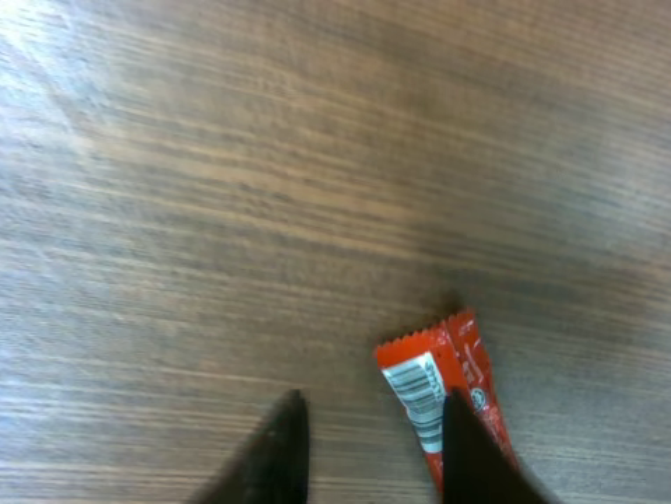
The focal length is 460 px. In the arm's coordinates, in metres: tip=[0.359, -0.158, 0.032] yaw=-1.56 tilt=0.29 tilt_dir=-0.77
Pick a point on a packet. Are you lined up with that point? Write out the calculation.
Packet: at (435, 361)
Going straight down, the gripper lands at: (344, 327)
Offset right in the image ≈ 0.026 m
Offset up in the image ≈ -0.009 m
Image right, in the arm's axes = (cos(yaw), sin(yaw)) = (cos(-1.56), sin(-1.56)) = (0.011, -1.000)
Image up, in the arm's axes = (-sin(yaw), cos(yaw)) = (1.000, 0.011)
Move = offset right × image right + offset up × image up = 0.026 × (0.011, -1.000) + (-0.009) × (1.000, 0.011) = (-0.009, -0.026) m
Target = tip + move = (0.359, -0.158) + (-0.009, -0.026) = (0.350, -0.184) m
Distance to move = √((-0.009)² + (-0.026)²) = 0.028 m
Lined up (within 0.02 m)? 0.028 ≥ 0.02, so no
